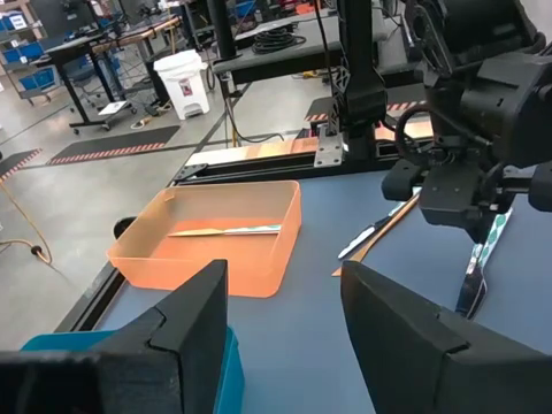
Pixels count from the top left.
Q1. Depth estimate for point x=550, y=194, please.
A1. 33.7 cm

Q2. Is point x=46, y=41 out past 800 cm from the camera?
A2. No

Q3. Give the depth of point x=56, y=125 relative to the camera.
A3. 492.8 cm

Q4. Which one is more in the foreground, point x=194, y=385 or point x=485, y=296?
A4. Point x=194, y=385

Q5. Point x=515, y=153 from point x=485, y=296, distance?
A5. 18.7 cm

